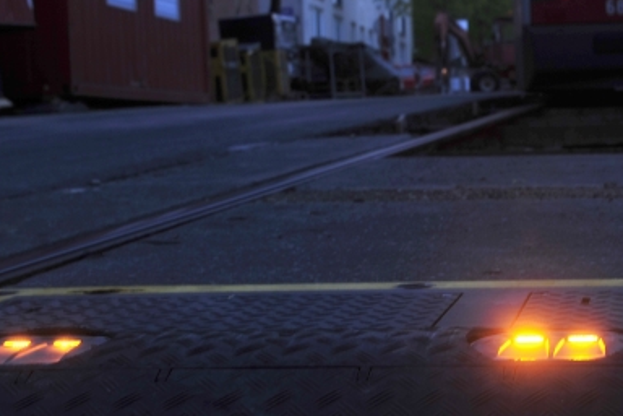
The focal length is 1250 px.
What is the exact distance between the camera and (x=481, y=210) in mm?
4411

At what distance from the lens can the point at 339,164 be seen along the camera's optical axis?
256 inches

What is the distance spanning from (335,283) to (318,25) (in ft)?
176

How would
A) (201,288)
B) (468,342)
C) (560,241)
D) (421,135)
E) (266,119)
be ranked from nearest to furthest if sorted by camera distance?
(468,342) < (201,288) < (560,241) < (421,135) < (266,119)

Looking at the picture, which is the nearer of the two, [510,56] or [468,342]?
[468,342]

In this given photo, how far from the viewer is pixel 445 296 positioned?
235 centimetres

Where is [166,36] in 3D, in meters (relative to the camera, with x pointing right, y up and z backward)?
(-2.55, 3.03, -22.49)

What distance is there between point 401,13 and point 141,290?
57.9 meters

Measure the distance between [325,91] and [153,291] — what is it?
34602 mm

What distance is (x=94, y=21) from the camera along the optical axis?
19.4 meters

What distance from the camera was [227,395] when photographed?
5.79 feet

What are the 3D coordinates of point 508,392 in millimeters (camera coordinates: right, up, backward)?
(265, -248, -1672)

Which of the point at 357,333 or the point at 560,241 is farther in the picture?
the point at 560,241

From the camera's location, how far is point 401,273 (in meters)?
3.08

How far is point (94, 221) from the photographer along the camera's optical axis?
4437mm

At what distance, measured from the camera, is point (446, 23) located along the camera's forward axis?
41.3 m

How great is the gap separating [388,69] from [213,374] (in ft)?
123

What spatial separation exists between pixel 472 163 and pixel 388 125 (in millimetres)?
4453

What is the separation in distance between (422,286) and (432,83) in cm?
5051

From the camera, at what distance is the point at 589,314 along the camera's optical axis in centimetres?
205

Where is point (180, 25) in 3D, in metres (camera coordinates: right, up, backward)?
(-2.38, 3.35, -23.30)

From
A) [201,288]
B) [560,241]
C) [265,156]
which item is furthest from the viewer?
[265,156]

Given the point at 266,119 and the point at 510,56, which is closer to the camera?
the point at 266,119
